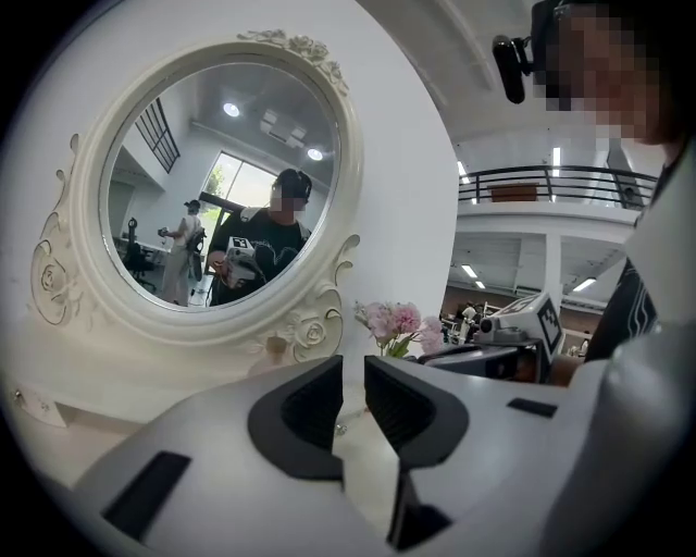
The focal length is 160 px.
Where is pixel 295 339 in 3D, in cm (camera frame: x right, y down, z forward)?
(-10.8, 12.2, 30.3)

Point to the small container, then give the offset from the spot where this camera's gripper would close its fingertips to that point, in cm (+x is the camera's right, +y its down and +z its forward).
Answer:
(275,346), offset (-11.6, 4.7, 10.7)

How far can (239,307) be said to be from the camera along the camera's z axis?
9.43 inches

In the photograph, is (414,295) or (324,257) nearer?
(324,257)

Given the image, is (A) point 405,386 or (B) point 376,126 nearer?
(A) point 405,386

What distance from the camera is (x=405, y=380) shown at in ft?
0.25

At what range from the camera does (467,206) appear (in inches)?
95.98

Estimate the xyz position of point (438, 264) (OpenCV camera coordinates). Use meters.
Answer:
(0.445, -0.066, 0.763)

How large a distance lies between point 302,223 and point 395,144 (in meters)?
0.43

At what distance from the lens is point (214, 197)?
0.22m

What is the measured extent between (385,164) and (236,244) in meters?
0.45

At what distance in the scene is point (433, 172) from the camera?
636mm

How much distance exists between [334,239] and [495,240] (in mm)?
3608

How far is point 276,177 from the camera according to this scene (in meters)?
0.27

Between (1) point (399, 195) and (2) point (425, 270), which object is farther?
(2) point (425, 270)

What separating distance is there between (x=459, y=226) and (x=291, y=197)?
3216mm

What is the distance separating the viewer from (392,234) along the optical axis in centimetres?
48.2

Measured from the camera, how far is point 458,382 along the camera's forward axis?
0.06 metres
